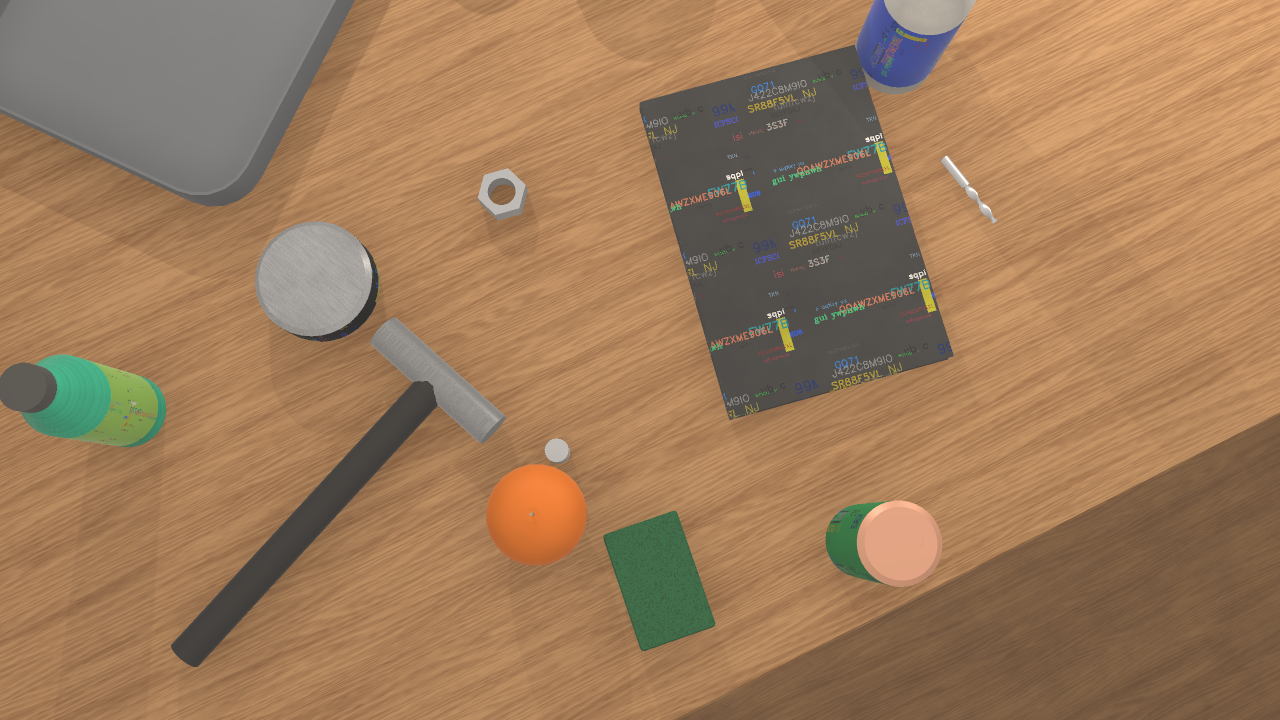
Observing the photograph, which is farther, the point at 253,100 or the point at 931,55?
the point at 253,100

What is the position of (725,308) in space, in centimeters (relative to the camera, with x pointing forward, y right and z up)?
(86.7, 6.3, 3.8)

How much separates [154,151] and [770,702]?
3.404 ft

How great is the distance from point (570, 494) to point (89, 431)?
32.1cm

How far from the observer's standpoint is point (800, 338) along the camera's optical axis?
86.4cm

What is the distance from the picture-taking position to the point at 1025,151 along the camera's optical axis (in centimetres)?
90.1

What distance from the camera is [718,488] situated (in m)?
0.865

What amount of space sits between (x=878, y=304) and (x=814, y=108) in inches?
6.16

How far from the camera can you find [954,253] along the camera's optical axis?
0.890 m

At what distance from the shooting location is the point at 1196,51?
0.912 metres

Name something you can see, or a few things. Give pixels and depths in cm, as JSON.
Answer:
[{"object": "cap", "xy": [557, 451], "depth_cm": 84.7}, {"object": "hammer", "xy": [345, 480], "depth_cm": 84.1}]

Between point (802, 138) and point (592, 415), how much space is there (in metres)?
0.260

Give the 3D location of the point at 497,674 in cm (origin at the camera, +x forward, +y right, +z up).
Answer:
(84.7, -10.2, -22.6)

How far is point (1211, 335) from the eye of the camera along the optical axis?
2.890 ft

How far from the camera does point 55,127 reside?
2.955ft

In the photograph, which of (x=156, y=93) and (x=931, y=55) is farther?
(x=156, y=93)

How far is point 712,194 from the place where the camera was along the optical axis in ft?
2.884
